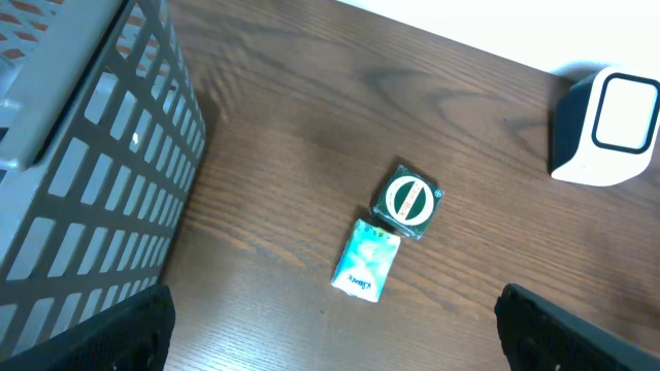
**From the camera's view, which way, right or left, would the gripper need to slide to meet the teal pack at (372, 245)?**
Right

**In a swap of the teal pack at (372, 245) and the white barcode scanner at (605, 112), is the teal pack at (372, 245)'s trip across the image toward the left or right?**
Right

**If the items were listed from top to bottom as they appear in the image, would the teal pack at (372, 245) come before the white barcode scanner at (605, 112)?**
No

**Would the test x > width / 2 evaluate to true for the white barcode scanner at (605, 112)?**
Yes

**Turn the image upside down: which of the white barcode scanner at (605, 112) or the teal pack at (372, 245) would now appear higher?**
The teal pack

